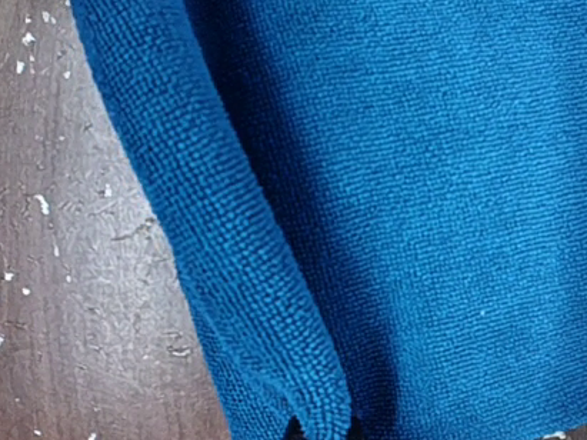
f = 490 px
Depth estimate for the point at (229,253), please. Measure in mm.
84 millimeters.

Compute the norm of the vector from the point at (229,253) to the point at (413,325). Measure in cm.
4.7 centimeters.

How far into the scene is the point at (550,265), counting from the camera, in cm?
10.0 centimeters.

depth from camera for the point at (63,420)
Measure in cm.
12.3 centimeters.

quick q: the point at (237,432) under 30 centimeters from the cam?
Yes.

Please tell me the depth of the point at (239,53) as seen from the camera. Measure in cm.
10.6 centimeters.

